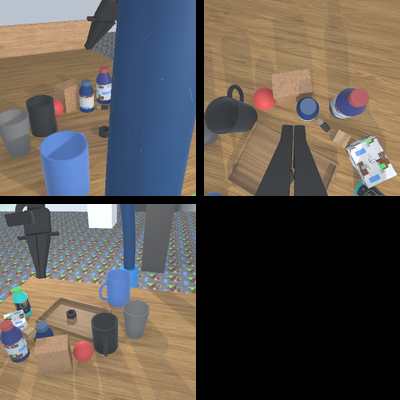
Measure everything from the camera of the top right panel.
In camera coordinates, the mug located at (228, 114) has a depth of 32.7 cm.
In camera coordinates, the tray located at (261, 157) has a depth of 31.8 cm.
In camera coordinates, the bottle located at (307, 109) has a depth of 24.1 cm.
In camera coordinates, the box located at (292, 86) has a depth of 26.9 cm.
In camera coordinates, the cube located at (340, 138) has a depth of 30.1 cm.
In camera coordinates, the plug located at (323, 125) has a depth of 32.5 cm.
